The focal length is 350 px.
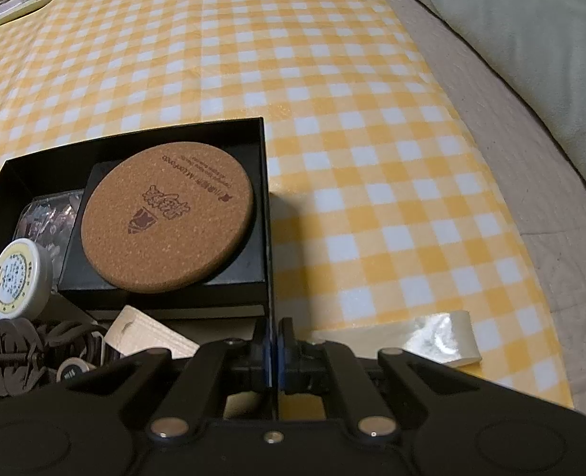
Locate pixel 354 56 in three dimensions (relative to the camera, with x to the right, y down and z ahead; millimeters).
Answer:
(66, -191, 335)

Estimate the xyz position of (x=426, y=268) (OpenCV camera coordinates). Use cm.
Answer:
(8.6, 2.0, 21.6)

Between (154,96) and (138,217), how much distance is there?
0.628ft

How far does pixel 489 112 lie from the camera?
0.309m

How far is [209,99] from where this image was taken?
29.7 centimetres

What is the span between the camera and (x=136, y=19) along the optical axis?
0.382m

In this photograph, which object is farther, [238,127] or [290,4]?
[290,4]

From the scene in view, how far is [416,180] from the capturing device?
25.3cm

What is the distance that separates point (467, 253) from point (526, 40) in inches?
10.41

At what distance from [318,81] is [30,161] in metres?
0.254

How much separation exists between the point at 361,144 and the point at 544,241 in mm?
170

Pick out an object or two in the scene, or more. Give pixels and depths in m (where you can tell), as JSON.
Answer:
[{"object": "clear wrapped packet", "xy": [445, 338]}, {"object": "black open box", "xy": [126, 140], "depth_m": 0.195}, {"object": "white round tape measure", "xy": [19, 279], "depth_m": 0.155}, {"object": "grey pillow", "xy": [531, 3], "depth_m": 0.267}, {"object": "round cork coaster", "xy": [168, 224], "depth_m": 0.165}]

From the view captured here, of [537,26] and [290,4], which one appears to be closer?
[537,26]

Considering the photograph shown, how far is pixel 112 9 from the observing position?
403 mm

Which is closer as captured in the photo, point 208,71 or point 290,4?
point 208,71

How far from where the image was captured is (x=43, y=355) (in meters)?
0.139

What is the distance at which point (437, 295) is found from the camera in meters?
0.206

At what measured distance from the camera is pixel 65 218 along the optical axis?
196 mm
